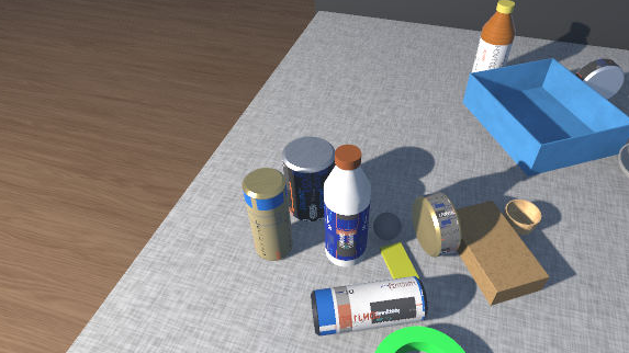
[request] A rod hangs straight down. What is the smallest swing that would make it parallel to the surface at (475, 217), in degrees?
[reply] ~90 degrees
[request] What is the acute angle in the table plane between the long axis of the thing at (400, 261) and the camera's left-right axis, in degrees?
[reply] ~74 degrees
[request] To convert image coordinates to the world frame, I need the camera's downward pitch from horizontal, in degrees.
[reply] ~45 degrees
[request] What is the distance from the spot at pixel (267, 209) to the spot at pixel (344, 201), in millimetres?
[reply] ~95 mm
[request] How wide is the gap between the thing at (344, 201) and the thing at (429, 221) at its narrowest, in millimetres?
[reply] ~74 mm
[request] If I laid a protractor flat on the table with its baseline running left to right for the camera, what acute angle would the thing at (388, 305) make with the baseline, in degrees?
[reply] ~7 degrees
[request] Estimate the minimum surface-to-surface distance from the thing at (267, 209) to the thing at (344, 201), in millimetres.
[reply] ~46 mm
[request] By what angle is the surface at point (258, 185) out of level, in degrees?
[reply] ~0 degrees
